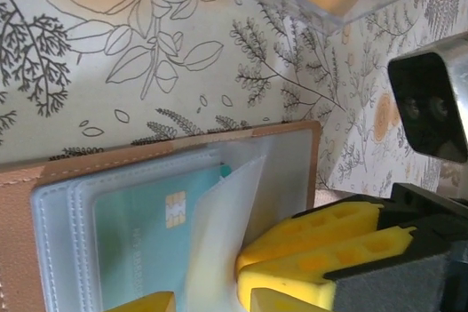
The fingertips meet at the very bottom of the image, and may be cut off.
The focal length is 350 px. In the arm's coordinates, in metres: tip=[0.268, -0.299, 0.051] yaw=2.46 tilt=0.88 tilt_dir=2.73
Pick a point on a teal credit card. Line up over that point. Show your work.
Teal credit card: at (144, 221)
Where the gripper would land: (146, 273)
Gap right in the image ≈ 0.000 m
Gap up in the image ≈ 0.017 m
Image right, in the arm's axes = (cos(yaw), sin(yaw)) = (cos(2.46), sin(2.46)) = (-0.777, 0.630)
Image up, in the arm's axes = (-sin(yaw), cos(yaw)) = (-0.630, -0.777)
Move = gap right * image right + gap up * image up = 0.000 * (-0.777, 0.630) + 0.017 * (-0.630, -0.777) = (-0.011, -0.013) m
Goal = tip + move = (0.268, -0.299) + (-0.011, -0.013) = (0.257, -0.312) m
Distance to move = sqrt((-0.011)^2 + (-0.013)^2) = 0.017 m
Lined up already (within 0.02 m)? 0.017 < 0.02, so yes
